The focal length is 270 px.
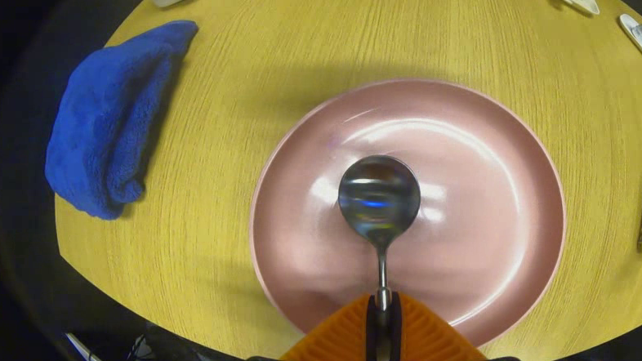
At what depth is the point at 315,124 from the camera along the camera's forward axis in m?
0.15

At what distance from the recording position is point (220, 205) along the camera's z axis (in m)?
0.19

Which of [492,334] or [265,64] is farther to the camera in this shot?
[265,64]

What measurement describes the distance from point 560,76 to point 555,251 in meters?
0.19

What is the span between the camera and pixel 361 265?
16.1cm

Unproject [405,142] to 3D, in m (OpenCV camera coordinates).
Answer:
(0.052, -0.028, 0.161)

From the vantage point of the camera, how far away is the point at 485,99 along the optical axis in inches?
5.30

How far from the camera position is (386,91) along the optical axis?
14.9 centimetres

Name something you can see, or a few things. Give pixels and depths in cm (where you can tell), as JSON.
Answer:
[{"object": "metal spoon", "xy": [379, 203], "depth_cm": 13.1}, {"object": "blue towel", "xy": [108, 118]}, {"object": "round pink plate", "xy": [496, 158], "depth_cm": 15.0}]

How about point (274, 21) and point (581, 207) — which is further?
point (274, 21)

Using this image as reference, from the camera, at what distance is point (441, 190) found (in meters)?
0.16

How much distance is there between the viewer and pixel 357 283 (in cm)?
16.0

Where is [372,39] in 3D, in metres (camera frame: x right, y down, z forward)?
(0.033, -0.131, 0.187)

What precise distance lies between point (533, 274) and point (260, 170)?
0.695 ft

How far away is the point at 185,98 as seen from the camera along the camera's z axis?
20.8 cm

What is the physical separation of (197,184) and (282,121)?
0.09 meters

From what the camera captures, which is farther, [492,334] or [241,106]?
[241,106]

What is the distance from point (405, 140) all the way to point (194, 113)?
17.1 cm
